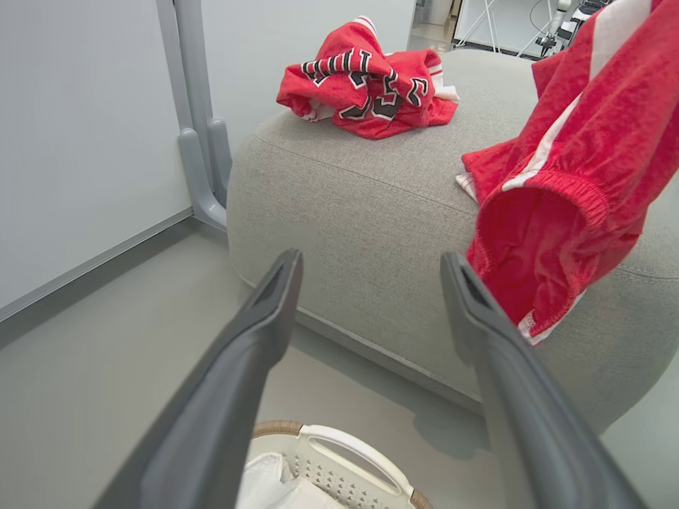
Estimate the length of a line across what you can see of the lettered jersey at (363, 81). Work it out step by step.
Actual size ≈ 16.5 cm
Edge pixels: (314, 58), (448, 123)
Apparent size = √((448 - 314)² + (123 - 58)²) = 149 px
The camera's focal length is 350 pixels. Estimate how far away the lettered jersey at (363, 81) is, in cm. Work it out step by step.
Distance = focal length × actual size / apparent size = 350 × 16.5 / 149 = 38.8 cm
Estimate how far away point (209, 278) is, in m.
0.615
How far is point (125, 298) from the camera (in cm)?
55.3
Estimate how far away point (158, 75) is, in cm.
50.8
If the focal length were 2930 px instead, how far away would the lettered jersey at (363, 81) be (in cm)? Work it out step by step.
Distance = focal length × actual size / apparent size = 2930 × 16.5 / 149 = 324.5 cm
